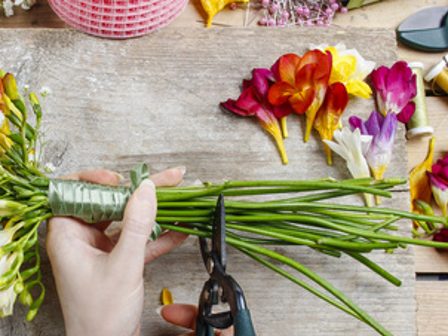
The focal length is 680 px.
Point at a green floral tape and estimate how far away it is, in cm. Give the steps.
Position in the image: (95, 199)
Opposite edges: (49, 199), (156, 223)
Apparent size = sqrt((156 - 49)^2 + (223 - 199)^2) = 110 px
Physical size ≈ 7.9 cm
Distance from the camera = focal length * physical size / apparent size = 680 * 7.9 / 110 = 48.8 cm
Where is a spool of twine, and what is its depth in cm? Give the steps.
Position in the image: (420, 106)
Opposite edges: (419, 63), (420, 136)
Apparent size = sqrt((420 - 419)^2 + (136 - 63)^2) = 73 px
Physical size ≈ 6.4 cm
Distance from the camera = focal length * physical size / apparent size = 680 * 6.4 / 73 = 59.6 cm
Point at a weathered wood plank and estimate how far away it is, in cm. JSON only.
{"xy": [215, 149], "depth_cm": 57.8}
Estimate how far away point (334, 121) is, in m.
0.56
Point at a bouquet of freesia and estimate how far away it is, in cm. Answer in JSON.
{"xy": [6, 194], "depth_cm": 48.0}
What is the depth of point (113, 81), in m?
0.58
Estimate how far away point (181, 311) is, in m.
0.54
